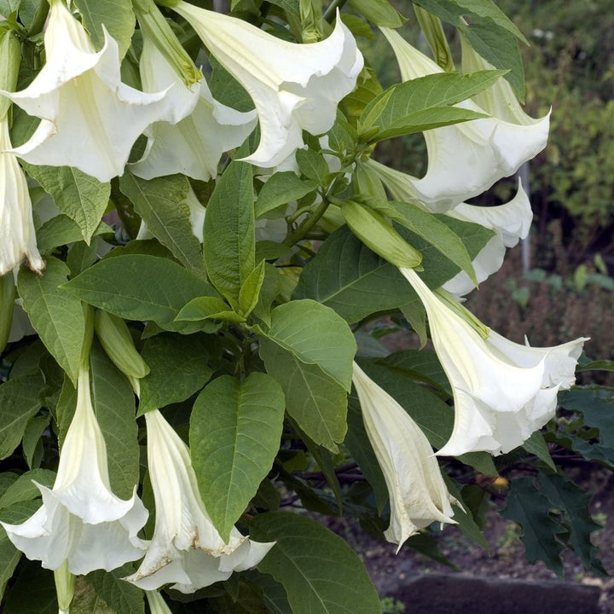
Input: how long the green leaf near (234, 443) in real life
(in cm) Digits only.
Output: 16
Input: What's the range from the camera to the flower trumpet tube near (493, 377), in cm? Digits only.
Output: 134
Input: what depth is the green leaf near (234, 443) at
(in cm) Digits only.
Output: 131
